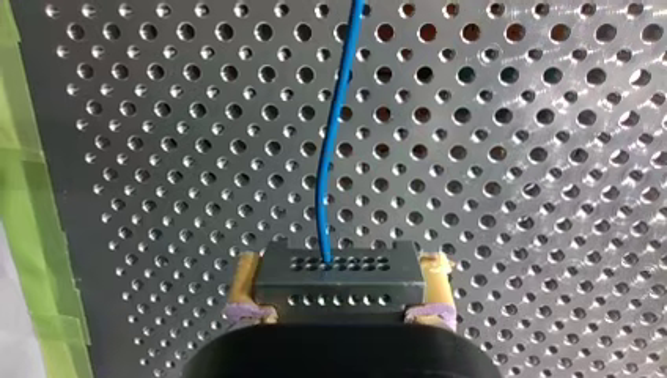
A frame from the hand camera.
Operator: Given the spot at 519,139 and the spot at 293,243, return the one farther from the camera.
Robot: The spot at 293,243.
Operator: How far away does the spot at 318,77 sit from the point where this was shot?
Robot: About 252 millimetres.
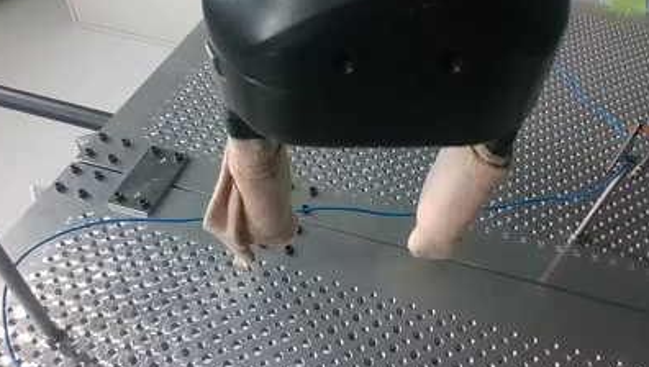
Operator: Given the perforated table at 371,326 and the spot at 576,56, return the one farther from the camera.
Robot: The spot at 576,56.
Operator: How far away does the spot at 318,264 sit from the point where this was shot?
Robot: About 516 millimetres.
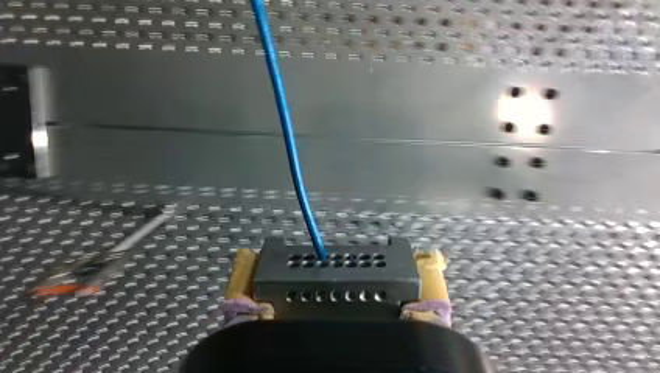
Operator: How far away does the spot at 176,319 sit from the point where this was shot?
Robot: About 452 millimetres.
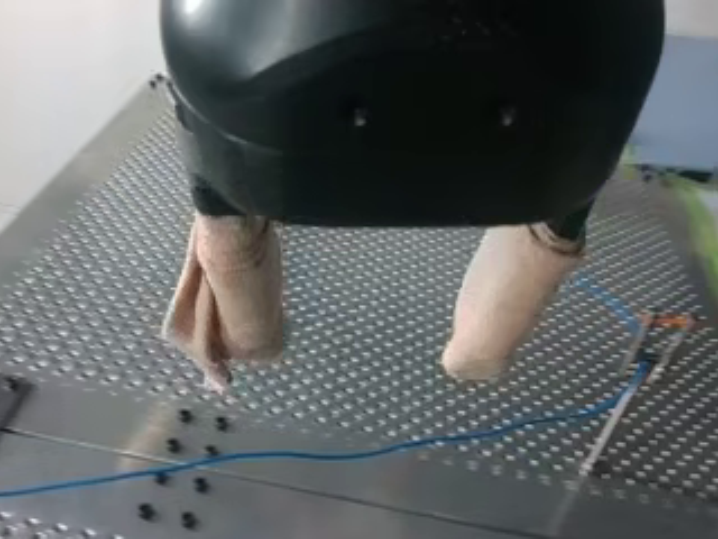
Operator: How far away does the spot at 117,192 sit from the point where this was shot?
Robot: About 803 millimetres.
